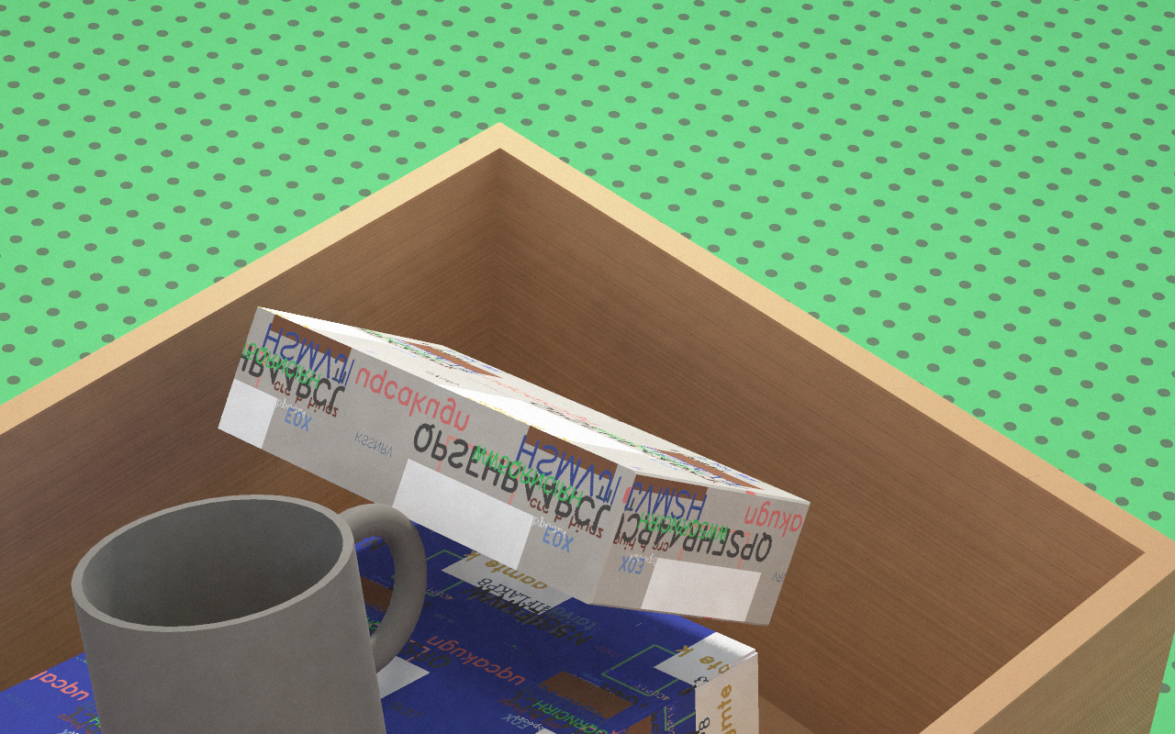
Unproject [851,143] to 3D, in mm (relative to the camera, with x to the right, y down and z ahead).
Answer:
(116, -98, 1479)

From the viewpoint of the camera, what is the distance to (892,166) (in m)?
1.468

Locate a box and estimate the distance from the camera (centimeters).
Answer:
[515,470], 99.3 centimeters

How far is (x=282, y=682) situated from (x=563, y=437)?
0.376ft

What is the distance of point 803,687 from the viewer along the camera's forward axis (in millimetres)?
1195

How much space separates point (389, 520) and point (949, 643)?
0.725 feet

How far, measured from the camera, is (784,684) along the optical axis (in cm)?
120.2

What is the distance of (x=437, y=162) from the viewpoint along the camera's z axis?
3.833 ft

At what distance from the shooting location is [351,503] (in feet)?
3.998

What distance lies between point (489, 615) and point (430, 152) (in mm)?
404

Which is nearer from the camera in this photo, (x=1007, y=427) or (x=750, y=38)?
(x=1007, y=427)

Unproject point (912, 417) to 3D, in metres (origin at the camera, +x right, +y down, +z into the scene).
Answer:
(0.105, 0.016, 1.088)

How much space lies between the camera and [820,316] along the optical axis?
4.551 feet

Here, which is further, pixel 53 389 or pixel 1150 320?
pixel 1150 320

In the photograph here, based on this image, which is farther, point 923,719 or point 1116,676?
point 923,719

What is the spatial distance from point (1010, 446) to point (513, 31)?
0.516 m

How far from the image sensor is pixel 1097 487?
4.322 feet

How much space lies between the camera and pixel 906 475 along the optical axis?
3.619 ft
